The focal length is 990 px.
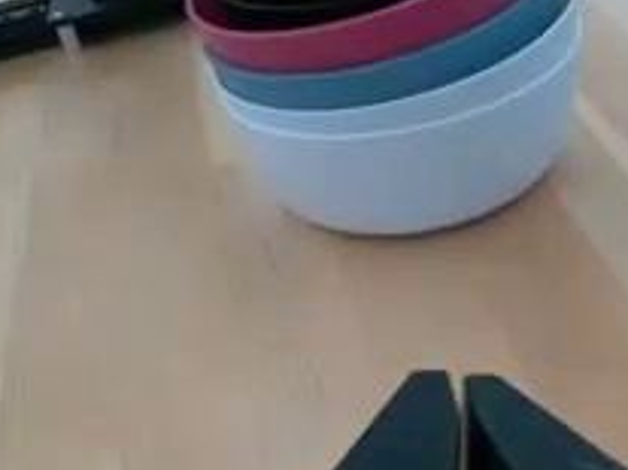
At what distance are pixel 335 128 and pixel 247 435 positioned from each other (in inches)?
4.59

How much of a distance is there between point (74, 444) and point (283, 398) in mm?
76

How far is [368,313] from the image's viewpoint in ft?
1.226

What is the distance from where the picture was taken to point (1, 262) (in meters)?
0.472

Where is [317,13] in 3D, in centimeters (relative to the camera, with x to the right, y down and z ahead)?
(0.2, -7.9, 35.7)

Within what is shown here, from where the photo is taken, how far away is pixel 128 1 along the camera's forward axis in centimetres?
70.1

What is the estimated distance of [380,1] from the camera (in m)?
0.352

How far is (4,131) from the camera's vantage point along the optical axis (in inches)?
24.12

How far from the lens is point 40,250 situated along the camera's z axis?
475mm

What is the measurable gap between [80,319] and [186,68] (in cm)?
26.0

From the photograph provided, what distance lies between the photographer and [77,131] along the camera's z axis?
0.587 m

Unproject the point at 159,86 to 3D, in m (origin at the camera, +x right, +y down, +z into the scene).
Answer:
(-0.095, -0.092, 0.619)

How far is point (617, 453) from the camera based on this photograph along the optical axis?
0.945ft

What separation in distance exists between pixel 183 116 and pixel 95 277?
156 millimetres

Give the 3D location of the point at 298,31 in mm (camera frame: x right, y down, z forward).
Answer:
(-5, -71, 347)

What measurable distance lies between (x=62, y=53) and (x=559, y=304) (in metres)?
0.473

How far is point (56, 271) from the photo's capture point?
0.455m

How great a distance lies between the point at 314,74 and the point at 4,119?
33.2cm
